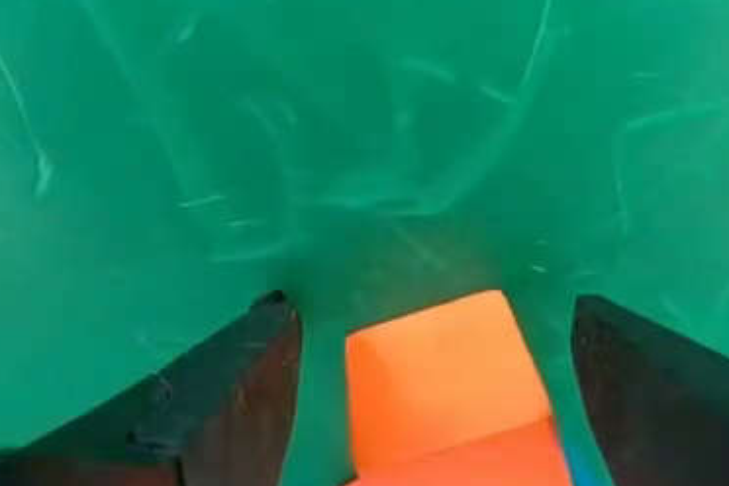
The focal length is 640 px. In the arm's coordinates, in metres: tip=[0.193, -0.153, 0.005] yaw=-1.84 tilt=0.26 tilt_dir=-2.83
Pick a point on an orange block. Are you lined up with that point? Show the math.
Orange block: pixel (436, 379)
Where the gripper would land: (440, 319)
Offset right in the picture: about -0.003 m
Offset up in the picture: about -0.003 m
Picture right, in the arm's axes = (cos(yaw), sin(yaw)) = (cos(-1.84), sin(-1.84)) = (-0.266, -0.964)
Picture up, in the arm's axes = (-sin(yaw), cos(yaw)) = (0.964, -0.266)
Move = offset right * picture right + offset up * picture up = -0.003 * (-0.266, -0.964) + (-0.003) * (0.964, -0.266) = (-0.002, 0.004) m
Goal = tip + move = (0.193, -0.153) + (-0.002, 0.004) = (0.191, -0.149) m
Length of the move = sqrt((-0.002)^2 + 0.004^2) = 0.004 m
Lined up (within 0.02 m)? 0.004 < 0.02, so yes
